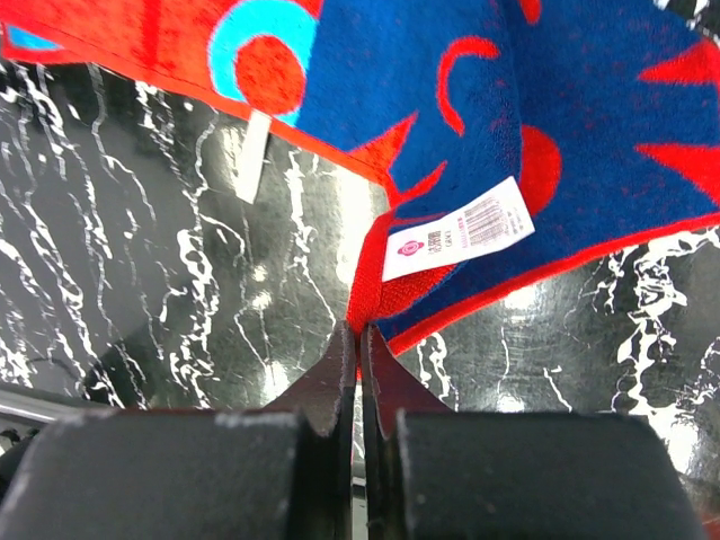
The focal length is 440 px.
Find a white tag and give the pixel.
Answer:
[455,229]

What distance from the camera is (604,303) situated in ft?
0.816

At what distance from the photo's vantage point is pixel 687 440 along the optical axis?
3.2 cm

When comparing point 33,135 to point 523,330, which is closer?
point 523,330

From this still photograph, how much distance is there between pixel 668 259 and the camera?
0.228 meters

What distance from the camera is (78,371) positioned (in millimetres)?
459

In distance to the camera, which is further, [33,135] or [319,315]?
[33,135]

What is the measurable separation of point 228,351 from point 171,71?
21.3cm

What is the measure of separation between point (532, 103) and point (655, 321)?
14.0 centimetres

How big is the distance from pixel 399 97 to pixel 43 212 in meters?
0.326

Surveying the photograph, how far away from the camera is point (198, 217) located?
0.321m

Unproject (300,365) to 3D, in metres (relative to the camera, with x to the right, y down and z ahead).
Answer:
(-0.047, 0.075, 0.348)

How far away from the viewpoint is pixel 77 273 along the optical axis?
1.291ft

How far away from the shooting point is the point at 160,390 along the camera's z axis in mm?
423

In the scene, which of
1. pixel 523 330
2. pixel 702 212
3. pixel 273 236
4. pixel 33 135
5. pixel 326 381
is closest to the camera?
pixel 326 381

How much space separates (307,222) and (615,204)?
7.08 inches

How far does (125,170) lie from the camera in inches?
12.84

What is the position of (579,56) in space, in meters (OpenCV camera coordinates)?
(0.103, -0.100, 0.204)
